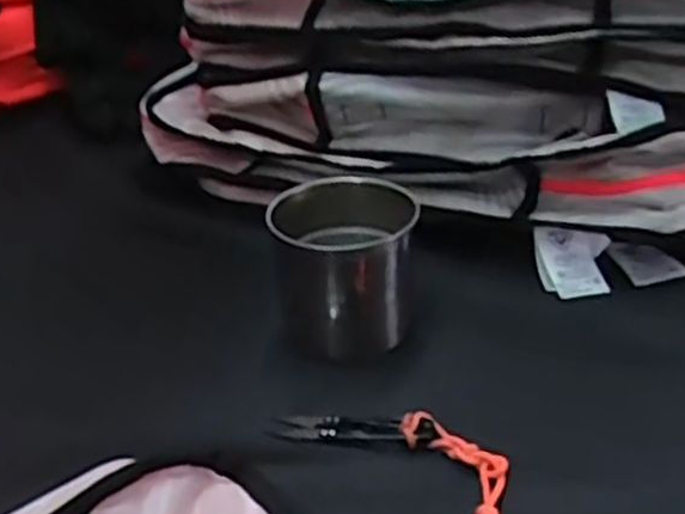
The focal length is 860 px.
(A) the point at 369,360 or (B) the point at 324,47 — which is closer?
(A) the point at 369,360

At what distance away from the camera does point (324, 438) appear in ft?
1.70

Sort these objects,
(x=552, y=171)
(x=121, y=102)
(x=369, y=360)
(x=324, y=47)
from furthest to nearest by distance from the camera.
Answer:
(x=121, y=102), (x=324, y=47), (x=552, y=171), (x=369, y=360)

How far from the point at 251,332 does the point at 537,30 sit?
0.34m

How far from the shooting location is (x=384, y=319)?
1.933 feet

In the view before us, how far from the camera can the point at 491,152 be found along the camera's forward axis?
74.5 cm

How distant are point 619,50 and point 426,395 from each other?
1.001 feet

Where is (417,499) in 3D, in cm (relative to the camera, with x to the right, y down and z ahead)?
(4.1, 13.3, 47.2)

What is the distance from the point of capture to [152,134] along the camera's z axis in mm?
802

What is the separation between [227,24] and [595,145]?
1.130ft

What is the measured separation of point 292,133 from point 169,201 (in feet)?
0.46

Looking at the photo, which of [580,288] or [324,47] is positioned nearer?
[580,288]

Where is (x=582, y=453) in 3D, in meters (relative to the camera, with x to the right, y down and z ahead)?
(0.139, 0.114, 0.496)

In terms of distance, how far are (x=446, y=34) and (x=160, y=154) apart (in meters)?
0.29

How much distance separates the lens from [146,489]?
1.260ft

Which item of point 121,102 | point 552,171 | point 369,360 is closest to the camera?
point 369,360

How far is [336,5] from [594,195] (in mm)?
272

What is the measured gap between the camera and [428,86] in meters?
0.72

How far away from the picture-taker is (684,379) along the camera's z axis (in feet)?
1.91

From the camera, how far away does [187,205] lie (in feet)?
2.60

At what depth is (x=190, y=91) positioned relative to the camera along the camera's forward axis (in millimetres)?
802

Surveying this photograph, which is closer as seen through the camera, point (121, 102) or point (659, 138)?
point (659, 138)

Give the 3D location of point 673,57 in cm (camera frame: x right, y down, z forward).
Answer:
(25.5, -15.3, 66.3)
